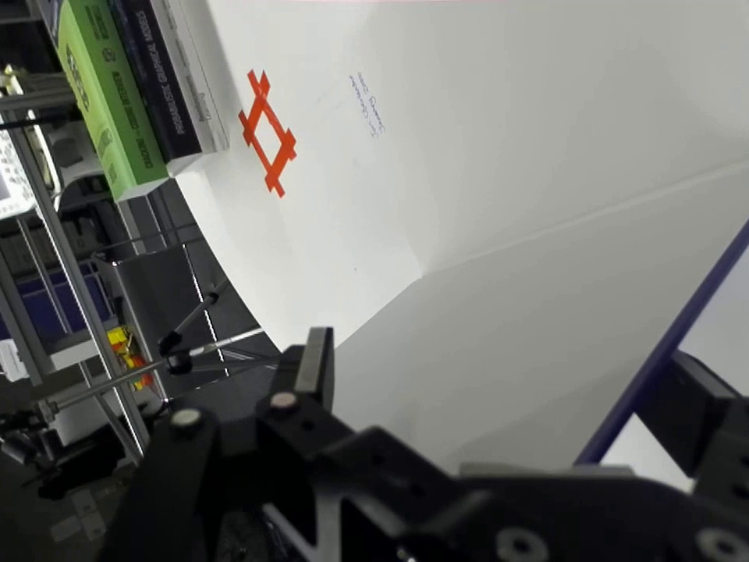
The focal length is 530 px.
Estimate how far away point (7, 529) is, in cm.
481.9
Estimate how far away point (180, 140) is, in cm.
66.7
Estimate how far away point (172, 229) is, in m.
4.12
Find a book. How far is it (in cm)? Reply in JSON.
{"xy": [152, 44], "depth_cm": 64.2}
